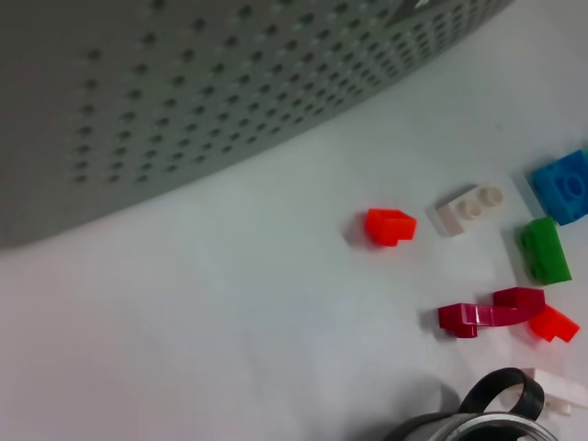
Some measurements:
### How far from the camera would you say the red block near column 390, row 227 is?
Looks like 235 mm.

### please estimate depth for the bin wall near column 185, row 92
128 mm from the camera.

### Distance of the spot at pixel column 582, row 33 from the lens?
342 mm or so.

### At what distance from the camera does the spot at pixel column 84, row 201 appear?
169 mm.

